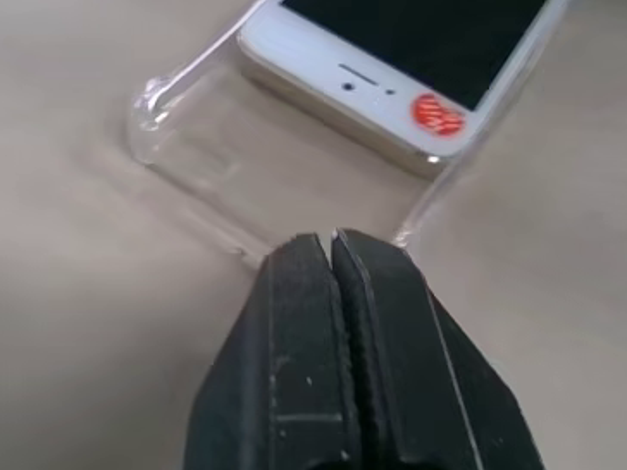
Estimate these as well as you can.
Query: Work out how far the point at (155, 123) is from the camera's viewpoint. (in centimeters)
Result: 12.8 centimeters
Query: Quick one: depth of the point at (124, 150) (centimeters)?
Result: 12.2 centimeters
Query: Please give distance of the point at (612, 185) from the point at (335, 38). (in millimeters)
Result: 64 millimeters
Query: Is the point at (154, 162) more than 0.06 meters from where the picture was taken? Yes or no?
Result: Yes
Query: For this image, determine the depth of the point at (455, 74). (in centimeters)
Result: 14.2 centimeters
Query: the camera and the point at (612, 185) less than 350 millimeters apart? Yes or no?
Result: Yes
